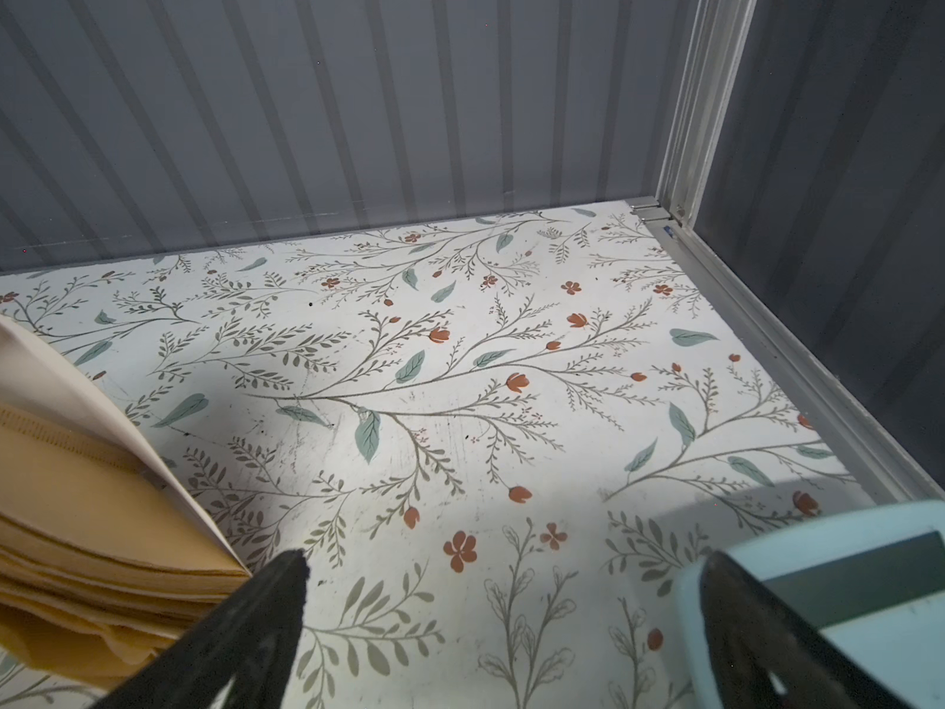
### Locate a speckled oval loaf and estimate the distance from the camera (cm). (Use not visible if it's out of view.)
not visible

